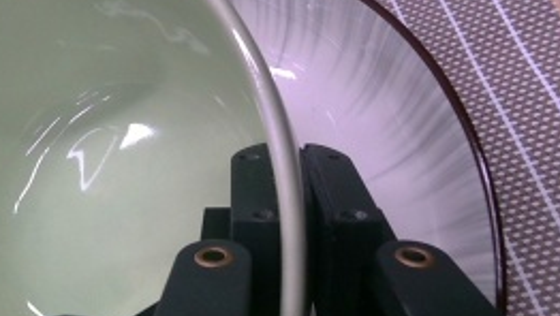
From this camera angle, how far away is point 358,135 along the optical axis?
130 mm

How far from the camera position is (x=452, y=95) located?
10.4 cm

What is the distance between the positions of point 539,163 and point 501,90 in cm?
2.3

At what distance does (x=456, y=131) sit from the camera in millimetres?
103

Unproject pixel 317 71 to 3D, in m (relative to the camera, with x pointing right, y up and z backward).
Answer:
(0.011, 0.026, -0.138)

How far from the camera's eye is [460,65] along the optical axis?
139mm

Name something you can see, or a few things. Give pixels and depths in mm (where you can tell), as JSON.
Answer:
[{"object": "green bowl", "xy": [13, 144]}, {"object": "plate", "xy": [396, 114], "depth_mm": 120}]

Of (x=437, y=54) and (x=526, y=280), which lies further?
(x=437, y=54)

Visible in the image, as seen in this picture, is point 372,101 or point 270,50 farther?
point 270,50

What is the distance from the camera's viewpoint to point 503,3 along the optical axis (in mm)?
140

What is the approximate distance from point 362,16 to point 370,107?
24mm

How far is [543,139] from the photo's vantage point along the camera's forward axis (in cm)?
12.5

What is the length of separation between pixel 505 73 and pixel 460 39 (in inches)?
0.66

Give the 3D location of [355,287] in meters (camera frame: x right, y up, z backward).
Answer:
(0.012, -0.021, -0.075)

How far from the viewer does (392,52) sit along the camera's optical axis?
0.116 metres

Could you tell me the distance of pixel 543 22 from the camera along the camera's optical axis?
135 mm

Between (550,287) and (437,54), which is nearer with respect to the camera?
(550,287)

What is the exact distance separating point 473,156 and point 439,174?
0.46 inches
